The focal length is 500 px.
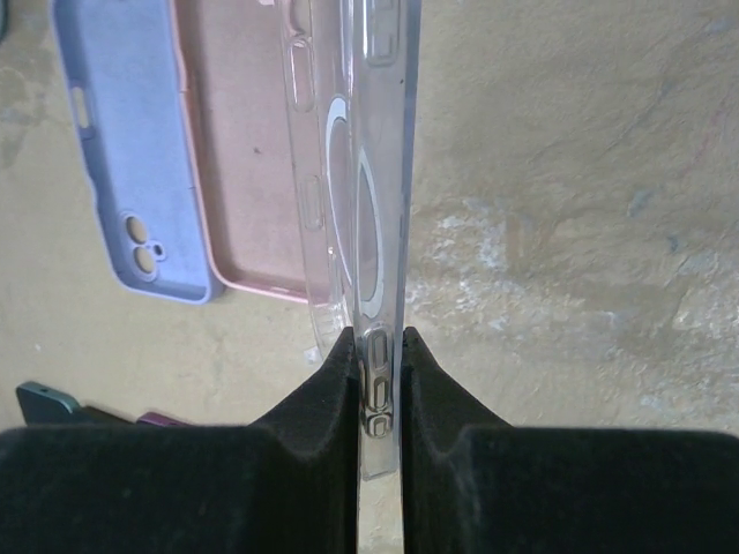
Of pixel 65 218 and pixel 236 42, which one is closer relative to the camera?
pixel 236 42

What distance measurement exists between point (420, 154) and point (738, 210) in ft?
0.346

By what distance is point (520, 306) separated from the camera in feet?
0.628

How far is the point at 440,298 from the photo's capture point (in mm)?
207

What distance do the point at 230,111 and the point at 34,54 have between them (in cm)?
13.7

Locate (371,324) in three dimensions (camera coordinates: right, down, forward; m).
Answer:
(0.000, 0.010, 0.107)

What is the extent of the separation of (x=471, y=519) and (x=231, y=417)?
29.2 cm

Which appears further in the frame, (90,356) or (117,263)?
(90,356)

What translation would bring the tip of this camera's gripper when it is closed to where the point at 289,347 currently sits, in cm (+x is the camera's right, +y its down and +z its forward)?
(-4.4, 1.9, 10.8)

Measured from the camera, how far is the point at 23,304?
1.216ft

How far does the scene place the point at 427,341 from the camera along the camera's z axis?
21.6 cm

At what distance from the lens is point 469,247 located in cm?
19.3

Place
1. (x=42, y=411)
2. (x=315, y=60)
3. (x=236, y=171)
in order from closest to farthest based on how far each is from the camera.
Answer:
(x=315, y=60)
(x=236, y=171)
(x=42, y=411)

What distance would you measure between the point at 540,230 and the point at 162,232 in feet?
0.631

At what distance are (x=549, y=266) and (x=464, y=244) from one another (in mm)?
33

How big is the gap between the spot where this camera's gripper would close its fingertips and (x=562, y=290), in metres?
0.076

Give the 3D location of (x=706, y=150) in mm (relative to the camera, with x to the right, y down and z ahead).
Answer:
(102, -38, 147)

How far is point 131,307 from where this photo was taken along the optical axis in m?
0.309

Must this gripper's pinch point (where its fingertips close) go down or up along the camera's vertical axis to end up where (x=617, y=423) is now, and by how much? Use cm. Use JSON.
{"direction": "down", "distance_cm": 3.9}

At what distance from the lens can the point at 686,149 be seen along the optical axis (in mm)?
149

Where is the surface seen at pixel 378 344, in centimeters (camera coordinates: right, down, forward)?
(0.2, 1.5, 11.2)

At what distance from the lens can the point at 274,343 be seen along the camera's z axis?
0.262 meters

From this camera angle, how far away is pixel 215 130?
22.9 cm

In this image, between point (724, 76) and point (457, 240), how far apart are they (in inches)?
3.82

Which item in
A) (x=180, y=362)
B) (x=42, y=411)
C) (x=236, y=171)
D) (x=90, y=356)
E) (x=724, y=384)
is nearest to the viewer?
(x=724, y=384)

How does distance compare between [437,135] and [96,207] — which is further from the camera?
[96,207]

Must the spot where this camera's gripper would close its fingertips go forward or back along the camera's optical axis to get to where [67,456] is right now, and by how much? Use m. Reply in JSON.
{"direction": "back", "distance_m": 0.115}
